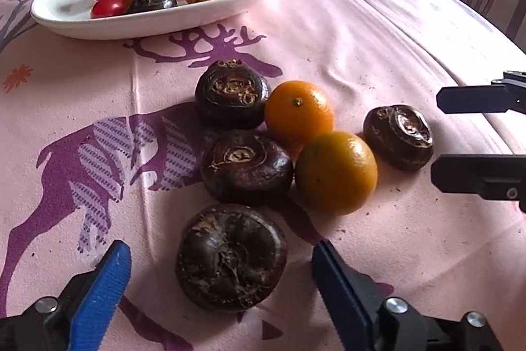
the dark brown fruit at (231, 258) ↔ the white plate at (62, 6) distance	31.4 centimetres
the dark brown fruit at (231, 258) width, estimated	3.8 centimetres
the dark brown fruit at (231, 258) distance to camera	10.3 centimetres
